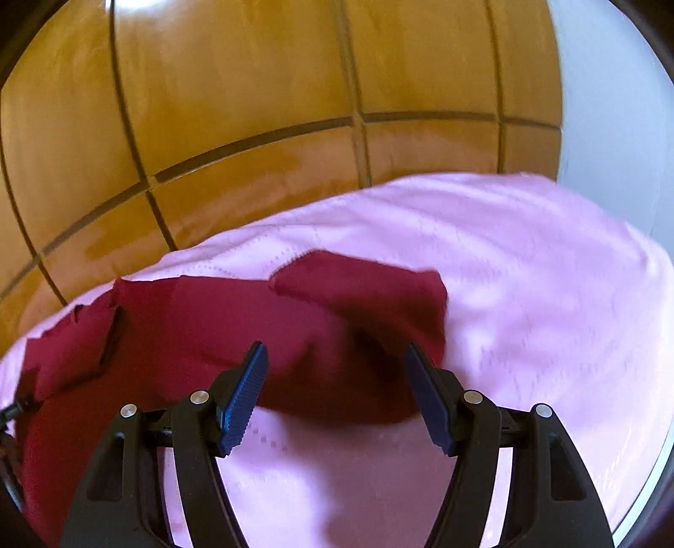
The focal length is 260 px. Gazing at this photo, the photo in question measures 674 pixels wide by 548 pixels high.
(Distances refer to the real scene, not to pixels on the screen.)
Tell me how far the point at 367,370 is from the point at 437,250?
163mm

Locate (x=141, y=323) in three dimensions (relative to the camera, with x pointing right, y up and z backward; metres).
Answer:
(-0.216, -0.042, -0.229)

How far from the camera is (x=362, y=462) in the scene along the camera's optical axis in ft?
0.390

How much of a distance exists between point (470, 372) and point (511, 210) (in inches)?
11.59

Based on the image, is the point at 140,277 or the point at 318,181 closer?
the point at 140,277

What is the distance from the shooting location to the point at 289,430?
0.459 ft

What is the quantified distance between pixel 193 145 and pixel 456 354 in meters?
0.438

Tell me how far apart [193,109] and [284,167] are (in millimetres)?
184

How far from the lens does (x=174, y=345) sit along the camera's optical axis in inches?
7.97

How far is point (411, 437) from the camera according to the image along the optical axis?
125mm

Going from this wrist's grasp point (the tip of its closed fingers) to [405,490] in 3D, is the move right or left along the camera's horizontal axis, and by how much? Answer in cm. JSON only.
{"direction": "right", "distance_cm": 3.5}

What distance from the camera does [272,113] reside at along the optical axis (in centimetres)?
33.4

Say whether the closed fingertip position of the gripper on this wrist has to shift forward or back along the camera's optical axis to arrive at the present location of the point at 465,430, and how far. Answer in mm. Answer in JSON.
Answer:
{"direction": "back", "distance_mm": 64}

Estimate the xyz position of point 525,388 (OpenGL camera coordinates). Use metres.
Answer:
(0.126, -0.068, -0.130)

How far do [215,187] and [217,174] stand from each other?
0.022m

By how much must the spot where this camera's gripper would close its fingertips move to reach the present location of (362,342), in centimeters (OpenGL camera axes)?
(1.8, -0.5, -5.5)

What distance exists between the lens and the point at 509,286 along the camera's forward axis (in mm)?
210

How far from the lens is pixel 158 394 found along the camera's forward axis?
0.535ft

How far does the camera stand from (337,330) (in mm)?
195

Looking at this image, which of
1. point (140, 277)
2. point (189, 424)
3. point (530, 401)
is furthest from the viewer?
point (140, 277)

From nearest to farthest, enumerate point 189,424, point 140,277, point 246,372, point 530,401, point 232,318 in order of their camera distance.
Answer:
point 189,424 < point 246,372 < point 530,401 < point 232,318 < point 140,277

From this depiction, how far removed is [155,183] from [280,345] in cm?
36.3

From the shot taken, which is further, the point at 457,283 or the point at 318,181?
the point at 318,181

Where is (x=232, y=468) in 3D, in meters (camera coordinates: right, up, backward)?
(-0.062, -0.110, -0.119)

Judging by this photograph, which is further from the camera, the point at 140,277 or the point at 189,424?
the point at 140,277

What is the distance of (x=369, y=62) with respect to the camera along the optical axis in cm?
31.6

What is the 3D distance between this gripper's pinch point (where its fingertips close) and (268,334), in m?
0.090
